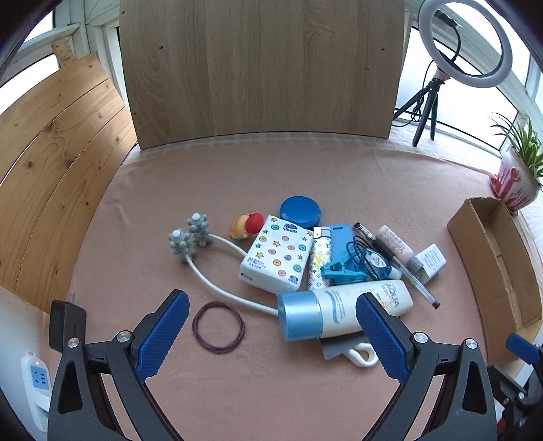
1. Which is nearer in depth, pixel x=394, y=78 or pixel x=409, y=88? Reply in plain English.
Should be pixel x=394, y=78.
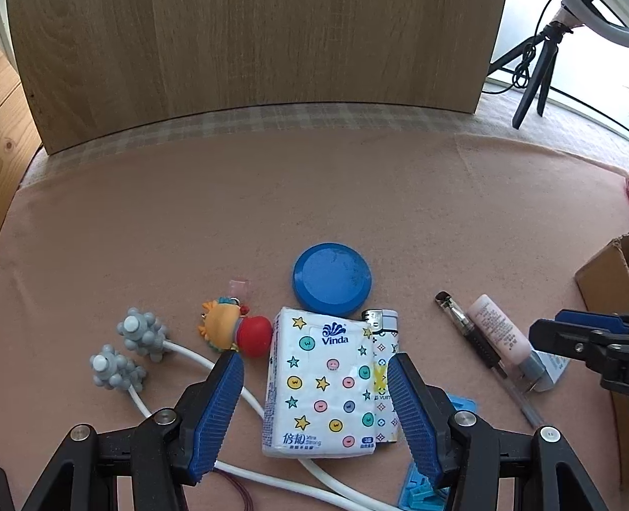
2. Which is nearer in depth, pixel x=126, y=132 or pixel x=483, y=356? Reply in plain English.
Should be pixel x=483, y=356.
